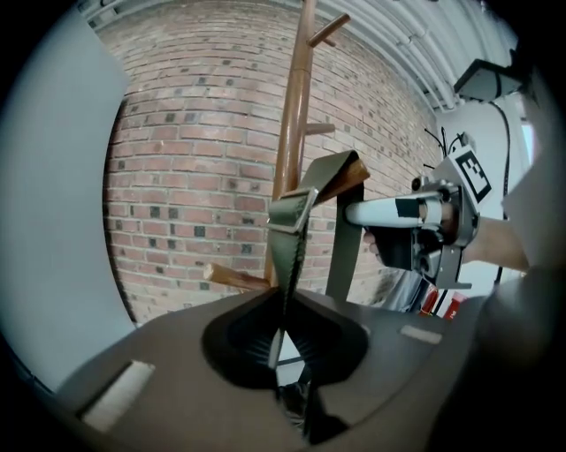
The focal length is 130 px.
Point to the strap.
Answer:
[291,266]

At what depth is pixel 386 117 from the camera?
0.563 m

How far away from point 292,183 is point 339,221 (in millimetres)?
71

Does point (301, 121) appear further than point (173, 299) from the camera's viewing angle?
No

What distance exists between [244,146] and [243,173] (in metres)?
0.099

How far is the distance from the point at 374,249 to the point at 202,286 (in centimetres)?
59.6

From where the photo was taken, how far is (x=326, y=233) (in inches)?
23.08

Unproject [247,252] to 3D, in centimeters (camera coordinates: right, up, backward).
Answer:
(-13.8, -10.9, -49.9)

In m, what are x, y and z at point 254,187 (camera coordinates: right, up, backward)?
(-0.102, 0.133, -0.457)

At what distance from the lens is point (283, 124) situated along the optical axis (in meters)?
0.140

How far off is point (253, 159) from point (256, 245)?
1.052 feet

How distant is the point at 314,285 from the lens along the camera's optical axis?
0.640 m

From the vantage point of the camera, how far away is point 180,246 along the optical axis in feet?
1.380

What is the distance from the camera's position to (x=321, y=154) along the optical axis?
19.69 inches

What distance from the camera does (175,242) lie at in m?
0.412

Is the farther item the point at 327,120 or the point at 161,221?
the point at 327,120

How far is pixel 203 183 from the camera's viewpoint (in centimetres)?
40.5

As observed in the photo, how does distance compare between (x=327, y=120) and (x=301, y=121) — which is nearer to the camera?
(x=301, y=121)
